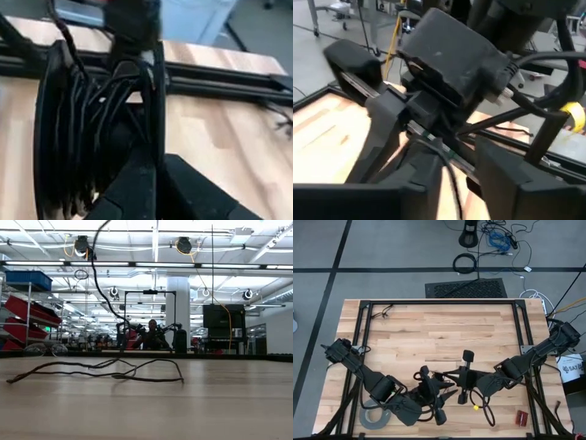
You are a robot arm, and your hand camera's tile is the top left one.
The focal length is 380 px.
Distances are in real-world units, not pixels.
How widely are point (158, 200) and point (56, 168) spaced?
0.117ft

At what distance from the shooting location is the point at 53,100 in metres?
0.111

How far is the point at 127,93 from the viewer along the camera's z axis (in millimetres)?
121

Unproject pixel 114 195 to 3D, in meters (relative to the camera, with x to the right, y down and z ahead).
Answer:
(-0.007, 0.017, 0.076)

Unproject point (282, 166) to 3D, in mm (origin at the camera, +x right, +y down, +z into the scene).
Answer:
(212, 90, 610)

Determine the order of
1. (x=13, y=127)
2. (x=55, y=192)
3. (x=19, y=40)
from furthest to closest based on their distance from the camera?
(x=19, y=40) → (x=13, y=127) → (x=55, y=192)

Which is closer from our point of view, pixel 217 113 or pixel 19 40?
pixel 19 40

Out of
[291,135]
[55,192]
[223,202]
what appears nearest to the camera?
[223,202]

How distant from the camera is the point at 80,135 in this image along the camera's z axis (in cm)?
11.3

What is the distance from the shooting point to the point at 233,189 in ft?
1.773

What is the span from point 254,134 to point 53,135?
0.584 m

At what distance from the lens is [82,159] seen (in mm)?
112

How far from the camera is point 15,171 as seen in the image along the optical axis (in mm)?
452

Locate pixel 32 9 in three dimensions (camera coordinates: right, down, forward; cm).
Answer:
(-69.0, -59.9, 220.2)

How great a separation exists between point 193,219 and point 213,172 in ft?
1.627

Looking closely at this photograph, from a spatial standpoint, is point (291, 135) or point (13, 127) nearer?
point (13, 127)

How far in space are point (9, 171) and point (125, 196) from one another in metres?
0.411

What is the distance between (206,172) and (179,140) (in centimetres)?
6.6

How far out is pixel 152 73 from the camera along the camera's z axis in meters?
0.122

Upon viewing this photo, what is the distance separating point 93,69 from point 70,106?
530mm

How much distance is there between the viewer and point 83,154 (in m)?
0.112

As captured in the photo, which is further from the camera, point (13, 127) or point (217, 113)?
point (217, 113)

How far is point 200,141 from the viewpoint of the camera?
598 mm
